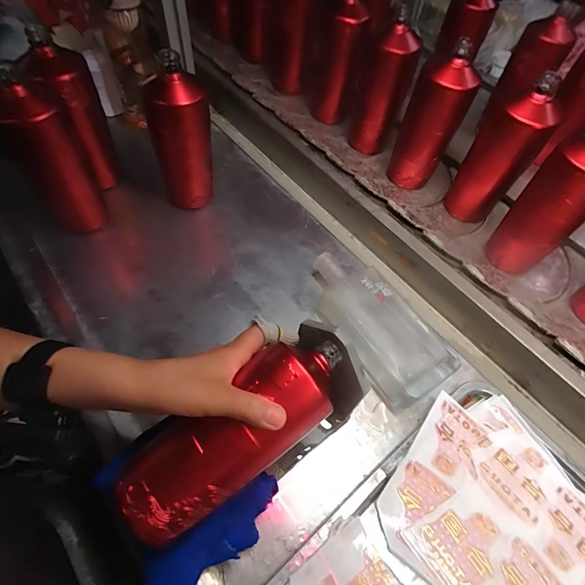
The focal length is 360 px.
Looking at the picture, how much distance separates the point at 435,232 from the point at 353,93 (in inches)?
13.29

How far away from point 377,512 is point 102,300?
425 millimetres

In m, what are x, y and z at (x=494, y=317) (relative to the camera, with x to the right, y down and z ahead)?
(0.279, 0.035, 0.499)

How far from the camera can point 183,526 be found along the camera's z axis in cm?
28.4

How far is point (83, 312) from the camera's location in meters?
0.471

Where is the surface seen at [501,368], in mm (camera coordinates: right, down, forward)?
(303, 109, 521)

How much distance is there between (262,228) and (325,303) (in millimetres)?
187

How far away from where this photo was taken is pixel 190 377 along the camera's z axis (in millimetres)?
284

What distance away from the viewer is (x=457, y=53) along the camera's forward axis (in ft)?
1.637

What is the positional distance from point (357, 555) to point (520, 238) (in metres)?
0.451

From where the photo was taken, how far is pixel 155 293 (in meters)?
0.506

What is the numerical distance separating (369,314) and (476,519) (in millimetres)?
248

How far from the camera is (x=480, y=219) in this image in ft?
2.010

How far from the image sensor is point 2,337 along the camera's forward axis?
309 mm

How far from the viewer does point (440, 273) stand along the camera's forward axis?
0.519 meters

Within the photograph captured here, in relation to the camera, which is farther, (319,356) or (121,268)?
(121,268)

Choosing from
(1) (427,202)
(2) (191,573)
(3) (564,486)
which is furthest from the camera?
(1) (427,202)

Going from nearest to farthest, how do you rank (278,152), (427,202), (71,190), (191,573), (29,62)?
(191,573)
(29,62)
(71,190)
(427,202)
(278,152)

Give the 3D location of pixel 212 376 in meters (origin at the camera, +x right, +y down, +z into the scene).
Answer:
(-0.065, 0.068, 0.292)

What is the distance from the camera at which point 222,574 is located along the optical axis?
336mm

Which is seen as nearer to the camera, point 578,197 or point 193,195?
point 578,197

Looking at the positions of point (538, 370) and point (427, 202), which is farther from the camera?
point (427, 202)

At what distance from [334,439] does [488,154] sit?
46.1 cm
